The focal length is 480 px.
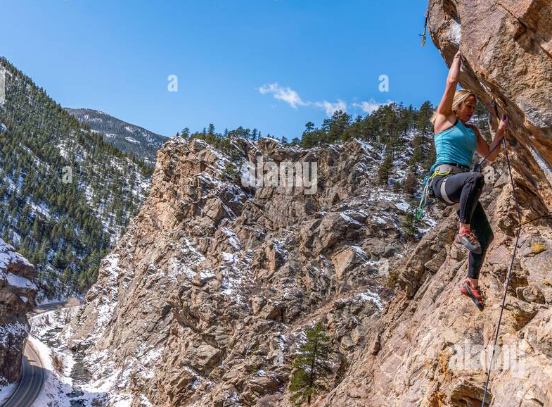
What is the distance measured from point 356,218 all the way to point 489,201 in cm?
2711

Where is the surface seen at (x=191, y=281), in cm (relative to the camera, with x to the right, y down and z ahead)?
(-943, 872, 5394)

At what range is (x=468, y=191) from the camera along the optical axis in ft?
25.2

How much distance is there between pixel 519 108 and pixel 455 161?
1.41 meters

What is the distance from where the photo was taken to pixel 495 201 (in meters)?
18.2

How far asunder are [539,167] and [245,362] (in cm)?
3532

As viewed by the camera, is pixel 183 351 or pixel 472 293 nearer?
pixel 472 293

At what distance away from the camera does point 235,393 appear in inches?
1510

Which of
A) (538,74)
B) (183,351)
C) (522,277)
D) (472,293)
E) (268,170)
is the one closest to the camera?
(538,74)

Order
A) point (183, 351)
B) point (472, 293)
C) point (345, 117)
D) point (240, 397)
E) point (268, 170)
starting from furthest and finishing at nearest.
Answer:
point (345, 117), point (268, 170), point (183, 351), point (240, 397), point (472, 293)

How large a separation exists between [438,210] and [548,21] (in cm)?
4390

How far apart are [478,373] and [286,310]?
3269cm

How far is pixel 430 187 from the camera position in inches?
336

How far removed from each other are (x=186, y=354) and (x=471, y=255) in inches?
1759

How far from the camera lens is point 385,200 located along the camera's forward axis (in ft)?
165

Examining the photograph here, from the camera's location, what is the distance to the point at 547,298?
1156 cm

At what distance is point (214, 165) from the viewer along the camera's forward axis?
70.8 meters

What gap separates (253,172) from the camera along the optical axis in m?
70.0

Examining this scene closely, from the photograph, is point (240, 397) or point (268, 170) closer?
point (240, 397)

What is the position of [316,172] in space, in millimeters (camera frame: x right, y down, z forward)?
(5094, -3778, 59761)

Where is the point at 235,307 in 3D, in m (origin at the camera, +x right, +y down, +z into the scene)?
(-4.15, 10.63, 49.23)

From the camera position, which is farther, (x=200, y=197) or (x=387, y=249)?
(x=200, y=197)

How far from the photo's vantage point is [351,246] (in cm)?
4556
